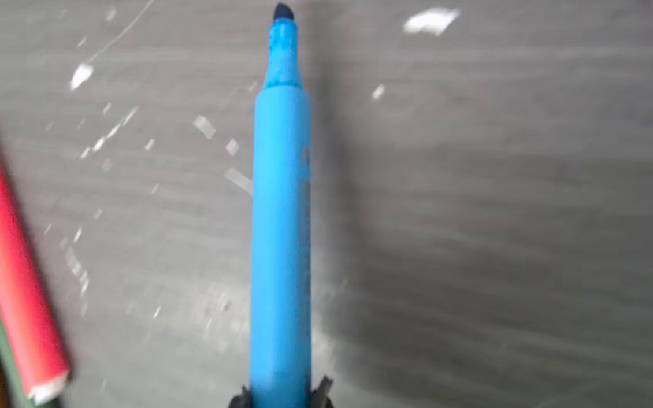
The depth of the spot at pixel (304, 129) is 9.8 cm.
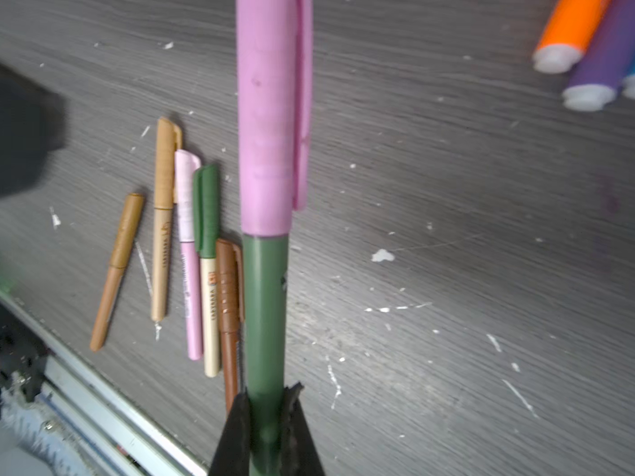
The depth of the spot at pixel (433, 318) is 17.3 cm.
